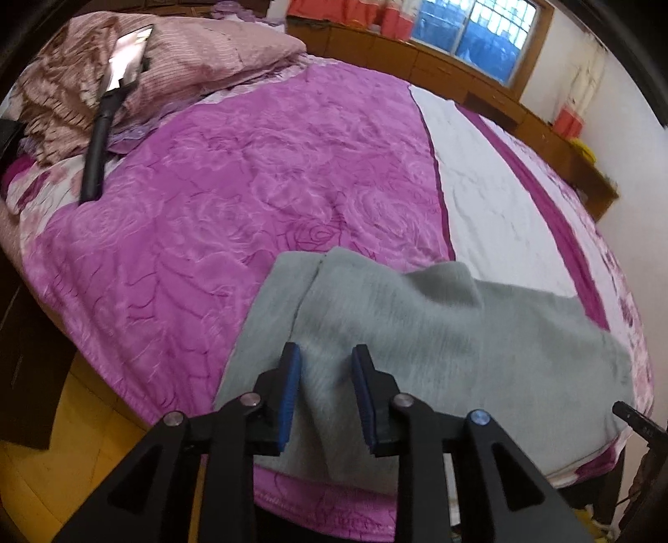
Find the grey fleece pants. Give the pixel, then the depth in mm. (439, 326), 145 mm
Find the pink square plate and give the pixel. The camera can't see the pink square plate from here.
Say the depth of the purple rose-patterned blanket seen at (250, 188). ~212 mm.
